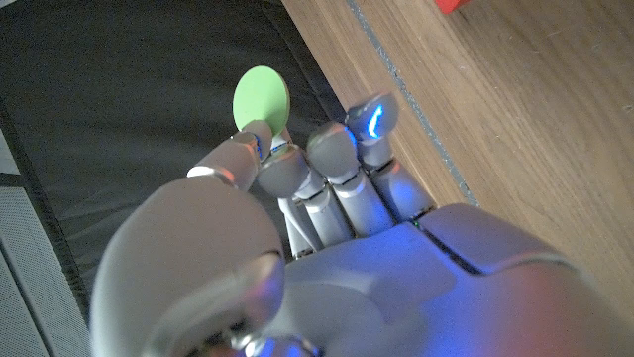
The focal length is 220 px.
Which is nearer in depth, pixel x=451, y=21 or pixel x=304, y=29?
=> pixel x=451, y=21
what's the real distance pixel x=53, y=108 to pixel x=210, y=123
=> 44.0 cm
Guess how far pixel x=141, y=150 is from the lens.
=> 61.8 cm
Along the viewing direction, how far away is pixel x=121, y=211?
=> 60.4 cm
